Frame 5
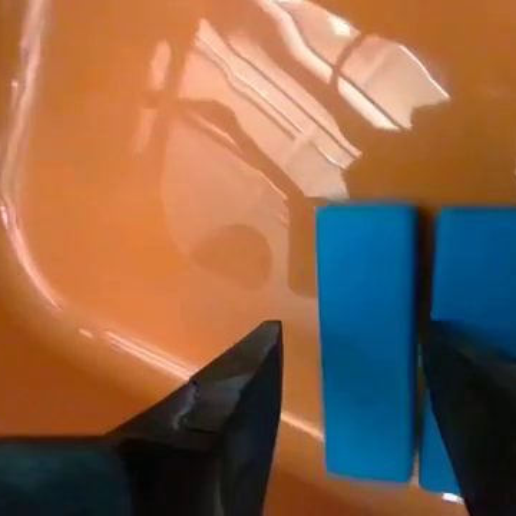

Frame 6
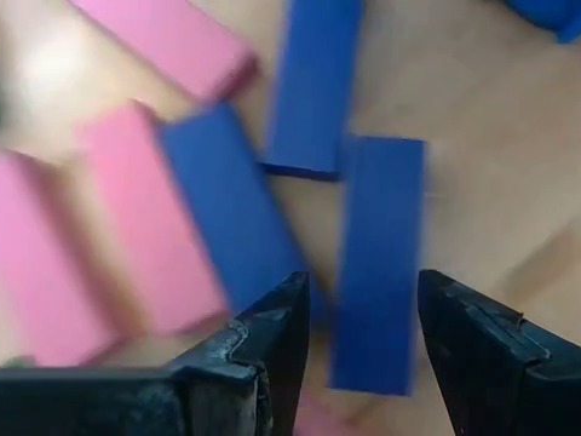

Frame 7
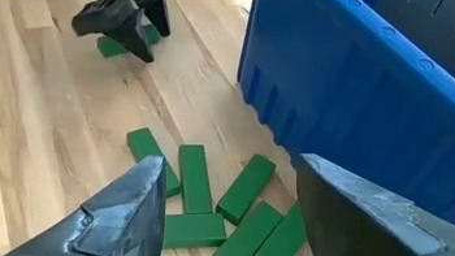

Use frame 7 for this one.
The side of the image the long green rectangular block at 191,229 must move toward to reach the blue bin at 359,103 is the right.
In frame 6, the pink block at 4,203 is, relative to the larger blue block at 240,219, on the left.
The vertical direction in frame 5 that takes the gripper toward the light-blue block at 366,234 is up.
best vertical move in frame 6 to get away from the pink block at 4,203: down
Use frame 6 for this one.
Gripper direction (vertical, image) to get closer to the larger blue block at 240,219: up.
